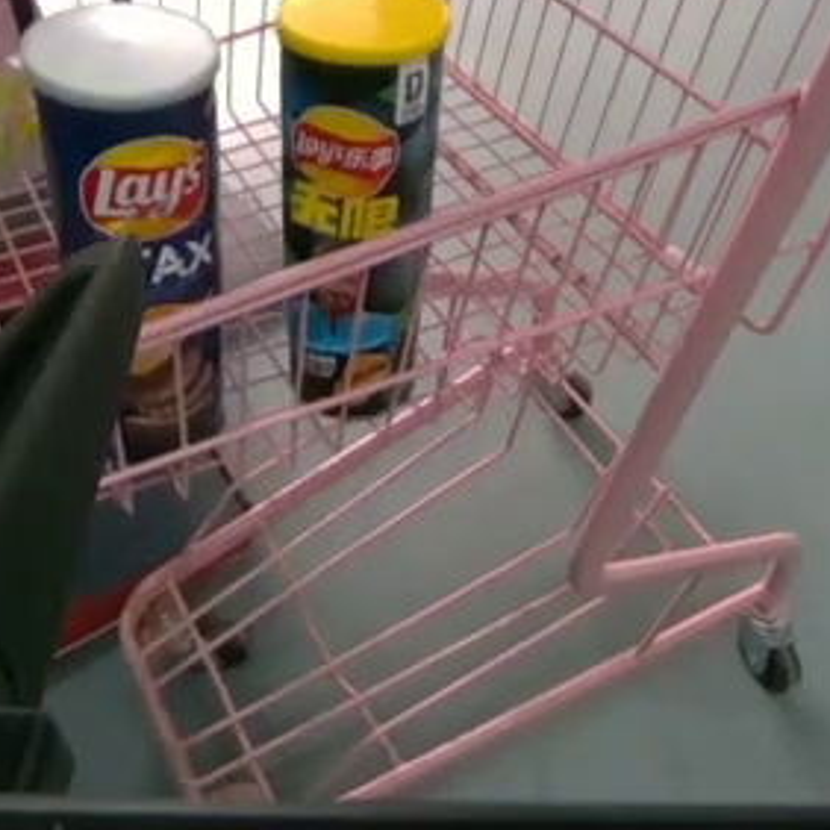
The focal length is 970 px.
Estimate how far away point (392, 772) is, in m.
0.925
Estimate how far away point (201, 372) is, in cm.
41.4
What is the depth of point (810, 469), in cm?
119.3
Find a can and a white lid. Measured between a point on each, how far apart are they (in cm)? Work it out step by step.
Can: at (360, 22), depth ≈ 35.5 cm
White lid: at (119, 54), depth ≈ 32.2 cm
Offset in the image plane ≈ 8.1 cm
Depth offset = 35.5 - 32.2 = 3.3 cm
Total distance = √(offset in the image plane² + depth offset²) = √(8.1² + 3.3²) = 8.7 cm
